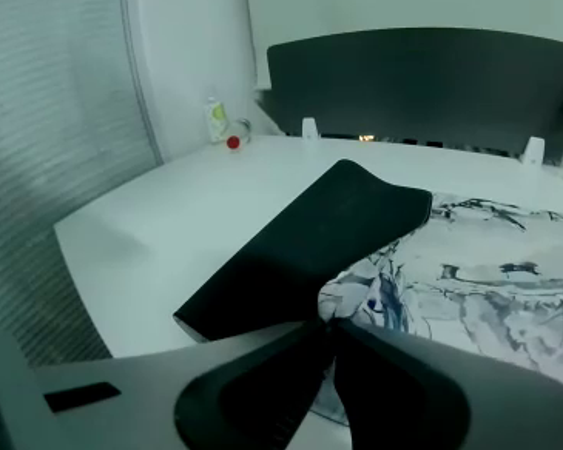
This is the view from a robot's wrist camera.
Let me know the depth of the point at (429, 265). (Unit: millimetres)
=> 187 mm or so.
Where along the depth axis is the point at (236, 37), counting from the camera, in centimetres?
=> Depth: 69.2 cm.
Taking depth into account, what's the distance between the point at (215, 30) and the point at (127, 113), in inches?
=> Just about 15.4 in.
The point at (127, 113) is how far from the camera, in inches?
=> Maybe 21.9 in.
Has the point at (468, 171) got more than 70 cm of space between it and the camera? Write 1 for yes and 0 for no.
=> 0
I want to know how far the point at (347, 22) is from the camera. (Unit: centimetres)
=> That's 50.3 cm.
